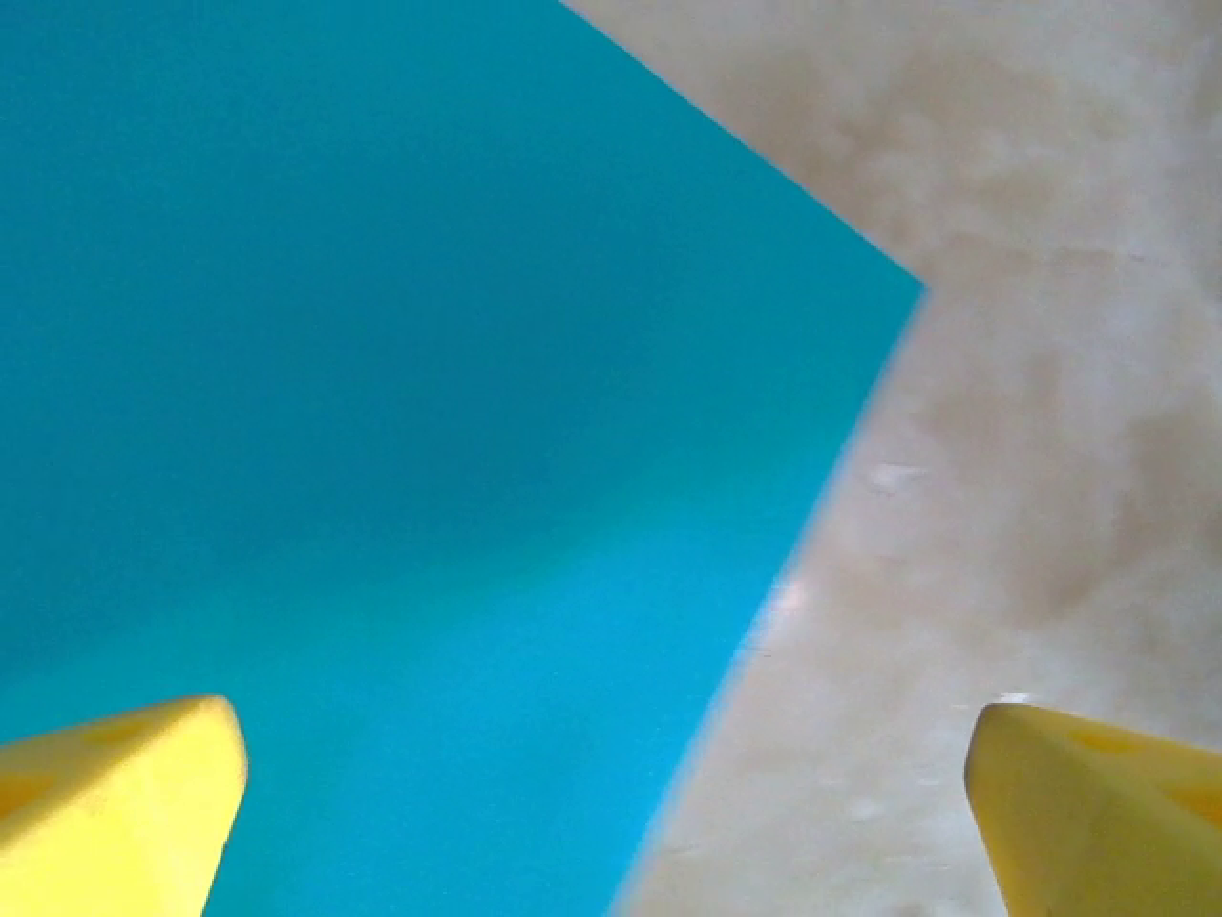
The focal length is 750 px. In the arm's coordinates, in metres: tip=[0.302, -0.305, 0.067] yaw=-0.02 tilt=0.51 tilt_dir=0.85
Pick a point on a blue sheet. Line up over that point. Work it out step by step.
Blue sheet: pixel (440, 373)
Going straight down, the gripper lands at: (510, 627)
Offset right in the image: about -0.013 m
Offset up in the image: about 0.048 m
Image right, in the arm's axes = (cos(yaw), sin(yaw)) = (cos(-0.02), sin(-0.02)) = (1.000, -0.020)
Image up, in the arm's axes = (-sin(yaw), cos(yaw)) = (0.020, 1.000)
Move = offset right * image right + offset up * image up = -0.013 * (1.000, -0.020) + 0.048 * (0.020, 1.000) = (-0.012, 0.048) m
New position = tip + move = (0.302, -0.305) + (-0.012, 0.048) = (0.290, -0.257) m
Distance to move = sqrt((-0.012)^2 + 0.048^2) = 0.049 m
Lined up before the move (within 0.02 m)? 0.049 >= 0.02, so no
